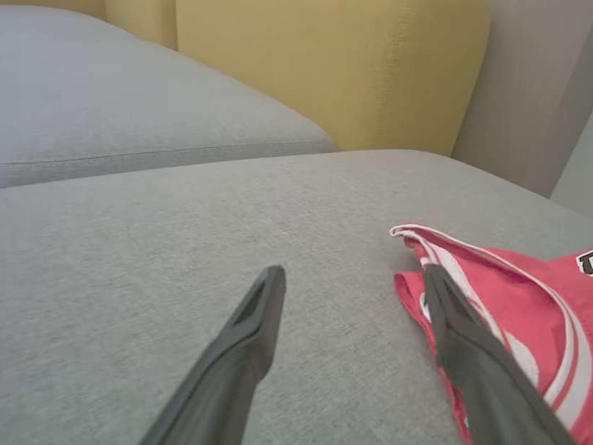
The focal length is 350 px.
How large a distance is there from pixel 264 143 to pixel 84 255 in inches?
17.11

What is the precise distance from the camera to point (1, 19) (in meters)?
1.423

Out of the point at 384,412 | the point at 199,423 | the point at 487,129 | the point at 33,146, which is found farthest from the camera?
the point at 487,129

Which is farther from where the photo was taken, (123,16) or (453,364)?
(123,16)

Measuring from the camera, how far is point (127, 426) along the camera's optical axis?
0.134 meters

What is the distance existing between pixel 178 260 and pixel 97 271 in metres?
0.041

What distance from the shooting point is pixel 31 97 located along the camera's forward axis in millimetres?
584

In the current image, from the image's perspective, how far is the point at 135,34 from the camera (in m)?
1.806

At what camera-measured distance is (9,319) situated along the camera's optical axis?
6.83 inches

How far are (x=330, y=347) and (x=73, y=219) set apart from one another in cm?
19.6

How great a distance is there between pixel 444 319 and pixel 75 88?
28.28 inches

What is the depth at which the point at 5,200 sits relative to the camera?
11.08 inches

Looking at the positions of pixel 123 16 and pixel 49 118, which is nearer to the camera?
pixel 49 118

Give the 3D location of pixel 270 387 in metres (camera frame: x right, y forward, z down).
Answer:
(-0.011, 0.152, 0.073)

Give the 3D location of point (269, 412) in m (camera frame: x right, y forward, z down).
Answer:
(-0.011, 0.144, 0.079)

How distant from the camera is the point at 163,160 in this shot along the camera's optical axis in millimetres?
527

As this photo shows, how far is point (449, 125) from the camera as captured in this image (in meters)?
0.774

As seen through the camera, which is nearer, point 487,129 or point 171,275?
point 171,275

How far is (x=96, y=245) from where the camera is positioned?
0.230 meters

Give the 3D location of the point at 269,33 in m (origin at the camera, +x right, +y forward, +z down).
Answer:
(-0.061, 0.905, -0.463)

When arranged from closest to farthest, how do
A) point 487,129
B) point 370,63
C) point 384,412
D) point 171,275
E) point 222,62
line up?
point 384,412, point 171,275, point 370,63, point 487,129, point 222,62

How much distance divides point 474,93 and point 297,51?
42.0cm

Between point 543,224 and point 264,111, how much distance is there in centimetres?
53.2
